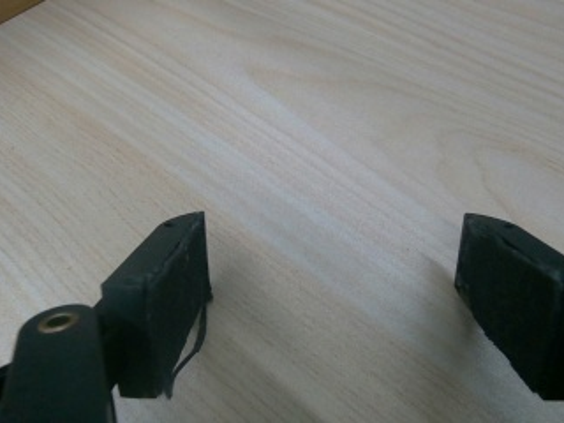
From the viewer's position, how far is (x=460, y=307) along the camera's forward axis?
0.101 metres

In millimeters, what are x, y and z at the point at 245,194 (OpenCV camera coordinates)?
(-11, -5, 122)

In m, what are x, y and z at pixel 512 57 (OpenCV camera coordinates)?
(0.093, -0.062, 0.149)

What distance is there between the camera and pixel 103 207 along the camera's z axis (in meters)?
0.122

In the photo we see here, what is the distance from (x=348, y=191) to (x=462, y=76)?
0.071 metres

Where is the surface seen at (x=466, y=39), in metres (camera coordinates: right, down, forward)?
(0.077, -0.072, 0.155)

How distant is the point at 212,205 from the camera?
0.396 feet

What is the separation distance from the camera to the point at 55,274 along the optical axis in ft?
0.365

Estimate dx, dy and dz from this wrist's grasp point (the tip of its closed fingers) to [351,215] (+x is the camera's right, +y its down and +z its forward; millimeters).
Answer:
(8, -5, 5)

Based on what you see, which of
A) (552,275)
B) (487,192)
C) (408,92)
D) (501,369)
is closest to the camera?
(552,275)

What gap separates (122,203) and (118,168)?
0.047 ft

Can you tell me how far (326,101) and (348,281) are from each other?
6.9 centimetres

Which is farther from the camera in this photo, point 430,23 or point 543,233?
point 430,23

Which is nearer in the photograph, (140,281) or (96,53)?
(140,281)

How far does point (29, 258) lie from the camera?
0.374 feet

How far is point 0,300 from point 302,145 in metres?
0.099

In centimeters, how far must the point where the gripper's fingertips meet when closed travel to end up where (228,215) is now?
3.1

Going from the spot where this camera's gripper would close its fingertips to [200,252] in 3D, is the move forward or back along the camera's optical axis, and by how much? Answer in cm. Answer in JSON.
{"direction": "back", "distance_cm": 2.7}

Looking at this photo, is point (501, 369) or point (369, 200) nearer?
point (501, 369)

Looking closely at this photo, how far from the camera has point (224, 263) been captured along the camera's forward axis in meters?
0.111

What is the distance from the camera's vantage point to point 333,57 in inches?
6.00

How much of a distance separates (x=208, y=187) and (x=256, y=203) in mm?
17

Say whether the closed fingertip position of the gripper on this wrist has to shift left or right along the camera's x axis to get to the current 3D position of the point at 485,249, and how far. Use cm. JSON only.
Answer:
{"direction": "right", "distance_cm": 2.9}

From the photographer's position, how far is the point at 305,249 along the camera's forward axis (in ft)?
0.367

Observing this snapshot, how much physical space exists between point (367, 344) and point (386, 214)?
1.56 inches

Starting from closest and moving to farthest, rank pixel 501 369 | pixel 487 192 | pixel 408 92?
pixel 501 369, pixel 487 192, pixel 408 92

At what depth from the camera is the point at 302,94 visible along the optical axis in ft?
0.469
